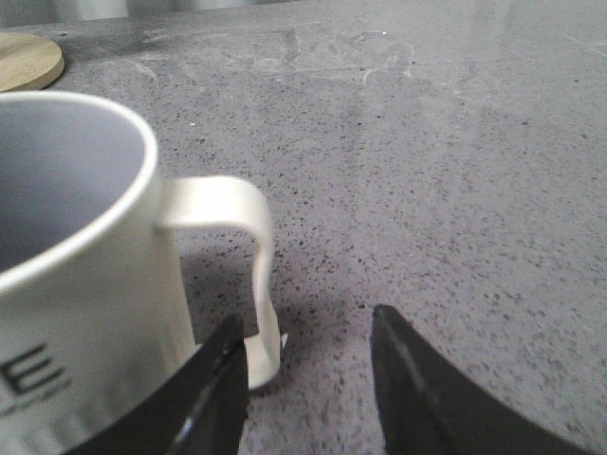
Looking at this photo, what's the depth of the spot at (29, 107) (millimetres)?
131
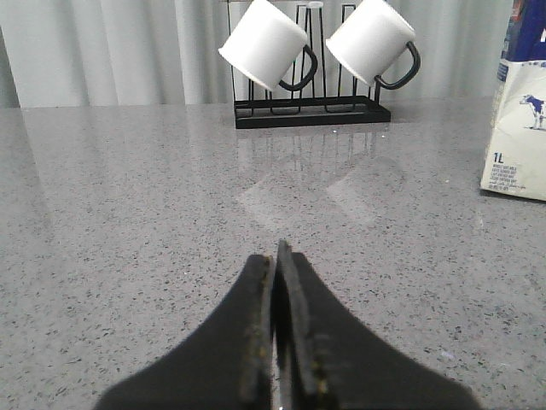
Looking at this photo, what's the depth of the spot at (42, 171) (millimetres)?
461
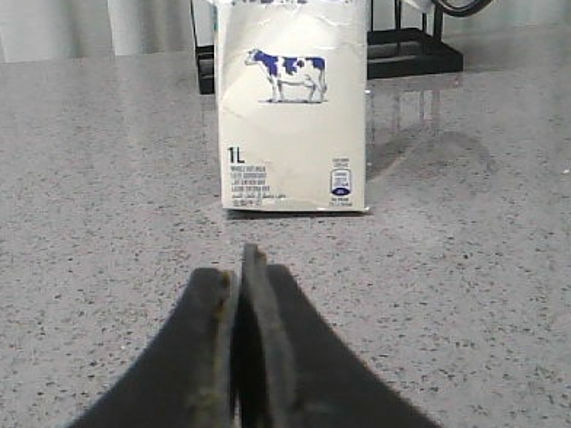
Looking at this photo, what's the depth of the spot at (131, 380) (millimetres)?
82
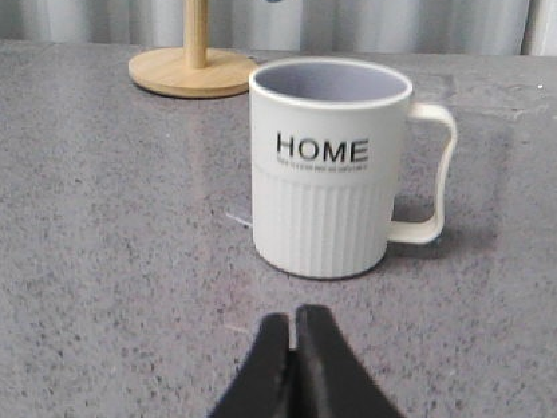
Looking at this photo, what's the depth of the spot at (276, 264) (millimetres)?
356
